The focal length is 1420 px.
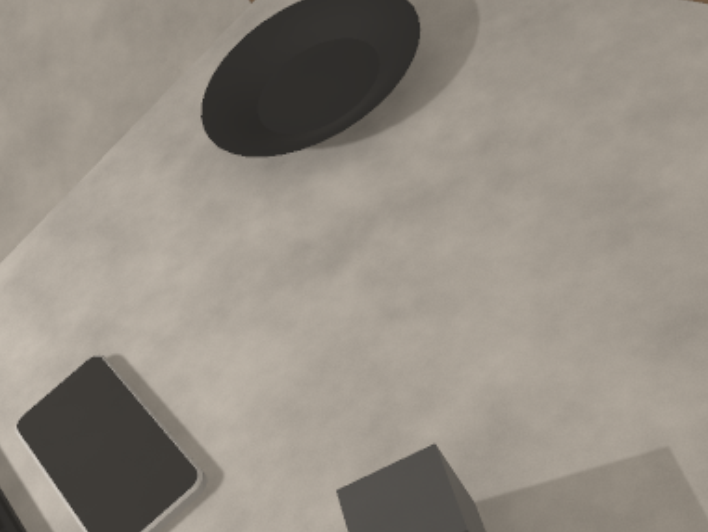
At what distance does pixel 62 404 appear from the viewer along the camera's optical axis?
2.711 ft

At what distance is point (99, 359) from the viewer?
0.839m

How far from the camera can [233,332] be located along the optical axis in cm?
81.8

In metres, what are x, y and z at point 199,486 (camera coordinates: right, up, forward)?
(-0.081, -0.116, 0.742)

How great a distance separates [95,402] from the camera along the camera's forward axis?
2.674 feet

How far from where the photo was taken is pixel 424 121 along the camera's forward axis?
0.870m

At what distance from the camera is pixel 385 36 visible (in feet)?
3.044

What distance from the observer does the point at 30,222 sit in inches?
46.94

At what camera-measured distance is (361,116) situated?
86.6 cm

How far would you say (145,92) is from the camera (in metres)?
1.233
